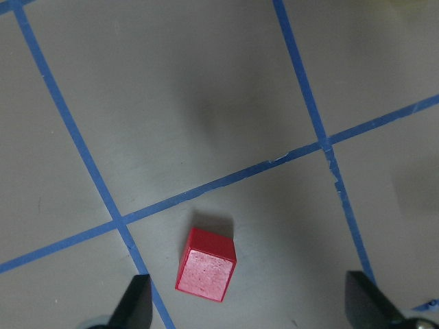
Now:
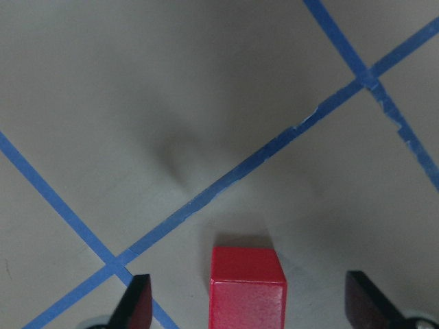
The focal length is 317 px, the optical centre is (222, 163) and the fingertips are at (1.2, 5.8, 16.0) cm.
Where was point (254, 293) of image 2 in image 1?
[214, 263]
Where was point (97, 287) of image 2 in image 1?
[101, 235]
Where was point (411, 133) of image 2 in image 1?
[343, 187]
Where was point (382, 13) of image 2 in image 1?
[345, 104]
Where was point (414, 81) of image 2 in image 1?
[354, 154]
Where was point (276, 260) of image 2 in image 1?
[232, 246]
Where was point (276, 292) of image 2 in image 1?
[228, 265]
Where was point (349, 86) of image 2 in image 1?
[312, 145]
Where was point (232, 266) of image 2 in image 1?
[203, 243]
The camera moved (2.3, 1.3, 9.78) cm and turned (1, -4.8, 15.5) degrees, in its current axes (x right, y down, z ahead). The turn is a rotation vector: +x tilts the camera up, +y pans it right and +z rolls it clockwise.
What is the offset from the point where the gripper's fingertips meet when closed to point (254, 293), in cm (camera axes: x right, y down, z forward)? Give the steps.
Match in image 1: (214, 263)
Lens distortion: small
Without the rotation = (214, 263) rotated by (-1, 4.8, -15.5) degrees = (268, 264)
Parallax in y = 264 - 293 = -29 px
Pixels from centre = 264 - 163 = 101 px
Depth = (focal length * move down - pixels from centre * move ahead) / parallax = (317 * 1.3 - 101 * 9.78) / (-29) = (412.1 - 987.78) / (-29) = -575.68 / (-29) = 19.9 cm
Right of the camera = (x - centre x) * depth / focal length = (254 - 222) * 19.9 / 317 = 2.0 cm
Down from the camera = (y - centre y) * depth / focal length = (293 - 163) * 19.9 / 317 = 8.2 cm
From the fingertips = (right, down, depth) - fingertips = (2.0, 8.2, 19.9) - (1.2, 5.8, 16.0) = (0.8, 2.4, 3.9) cm
Between the fingers? no
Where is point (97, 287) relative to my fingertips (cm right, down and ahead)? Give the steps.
Match in image 1: (101, 235)
Lens distortion: small
Without the rotation = (101, 235) rotated by (-1, 4.8, -15.5) degrees = (153, 265)
Parallax in x = 153 - 97 = 56 px
Pixels from centre = 153 - 222 = -69 px
Depth = (focal length * move right - pixels from centre * move ahead) / parallax = (317 * 2.3 - (-69) * 9.78) / 56 = (729.1 - (-674.82)) / 56 = 1403.92 / 56 = 25.1 cm
Right of the camera = (x - centre x) * depth / focal length = (97 - 222) * 25.1 / 317 = -9.9 cm
Down from the camera = (y - centre y) * depth / focal length = (287 - 163) * 25.1 / 317 = 9.8 cm
From the fingertips = (right, down, depth) - fingertips = (-9.9, 9.8, 25.1) - (1.2, 5.8, 16.0) = (-11.1, 4.0, 9.1) cm
Between the fingers? no
